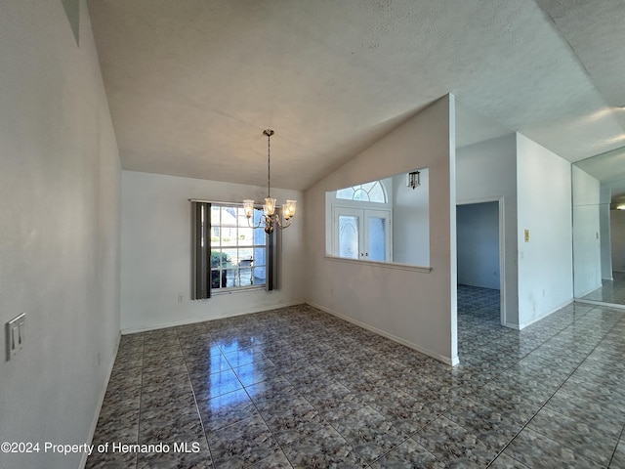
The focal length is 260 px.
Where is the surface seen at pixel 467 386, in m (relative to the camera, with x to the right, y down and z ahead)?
(1.50, 1.47, 2.47)

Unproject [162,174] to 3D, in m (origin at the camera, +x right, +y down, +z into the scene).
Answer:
(-2.43, -0.97, 4.14)

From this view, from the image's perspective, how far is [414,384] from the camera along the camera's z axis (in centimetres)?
251

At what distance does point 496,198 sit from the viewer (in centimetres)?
412

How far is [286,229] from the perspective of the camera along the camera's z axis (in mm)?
5258

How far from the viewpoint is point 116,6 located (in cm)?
168

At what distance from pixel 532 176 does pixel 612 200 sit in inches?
138

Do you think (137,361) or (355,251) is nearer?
(137,361)

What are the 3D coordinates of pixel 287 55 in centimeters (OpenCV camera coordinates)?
(-22, -155, 221)

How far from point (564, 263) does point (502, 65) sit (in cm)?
477

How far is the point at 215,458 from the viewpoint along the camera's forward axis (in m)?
1.70

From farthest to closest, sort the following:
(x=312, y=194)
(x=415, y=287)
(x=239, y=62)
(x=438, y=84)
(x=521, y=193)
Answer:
(x=312, y=194), (x=521, y=193), (x=415, y=287), (x=438, y=84), (x=239, y=62)

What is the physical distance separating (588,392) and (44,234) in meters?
4.20

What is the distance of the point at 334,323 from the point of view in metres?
4.29

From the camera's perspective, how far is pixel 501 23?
203 centimetres

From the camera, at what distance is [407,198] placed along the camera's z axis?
645 centimetres

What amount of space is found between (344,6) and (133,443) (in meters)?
3.50

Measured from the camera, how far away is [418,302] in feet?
10.6

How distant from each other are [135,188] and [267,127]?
7.84 feet

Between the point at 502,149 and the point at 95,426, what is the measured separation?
5.83 m

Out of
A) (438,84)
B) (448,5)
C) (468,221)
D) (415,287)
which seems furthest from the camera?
(468,221)

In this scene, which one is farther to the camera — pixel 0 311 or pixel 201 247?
pixel 201 247

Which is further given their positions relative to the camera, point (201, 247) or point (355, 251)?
point (355, 251)
